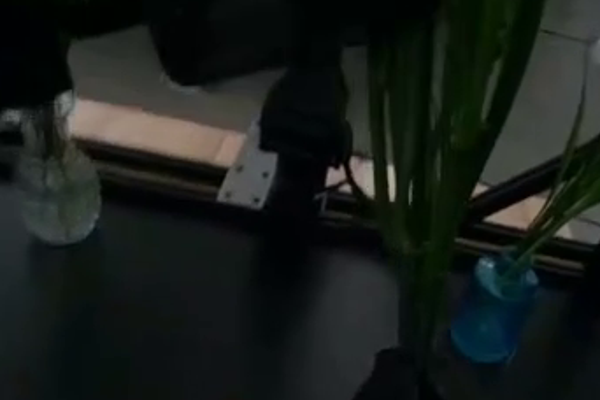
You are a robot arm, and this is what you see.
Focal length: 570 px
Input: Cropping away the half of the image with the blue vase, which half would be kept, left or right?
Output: left
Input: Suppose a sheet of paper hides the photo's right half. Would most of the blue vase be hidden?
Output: yes
